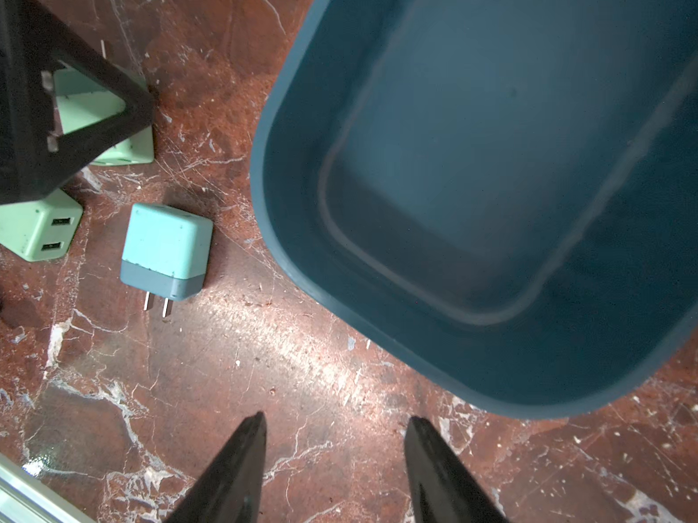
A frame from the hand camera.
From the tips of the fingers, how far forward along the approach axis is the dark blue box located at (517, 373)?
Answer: approx. 0.033 meters
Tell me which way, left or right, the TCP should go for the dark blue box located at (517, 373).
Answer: right
